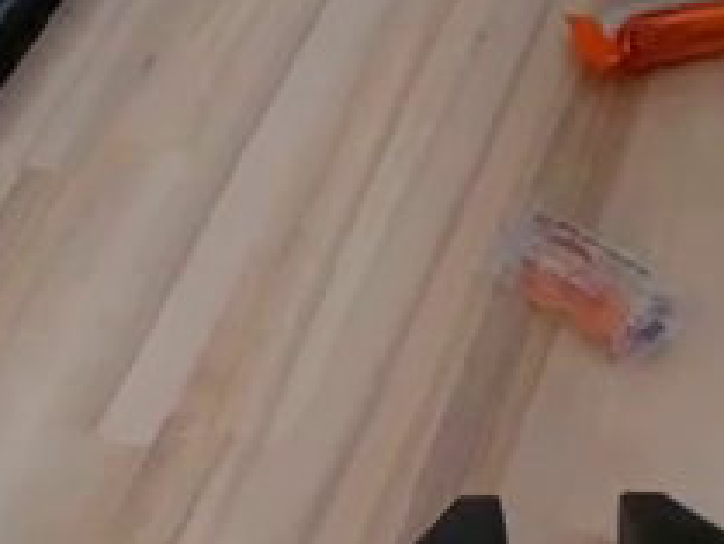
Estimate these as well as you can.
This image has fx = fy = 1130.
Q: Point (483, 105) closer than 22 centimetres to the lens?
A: no
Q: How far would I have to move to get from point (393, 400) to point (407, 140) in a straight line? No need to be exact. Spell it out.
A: eleven centimetres
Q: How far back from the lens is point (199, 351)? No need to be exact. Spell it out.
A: thirty-nine centimetres
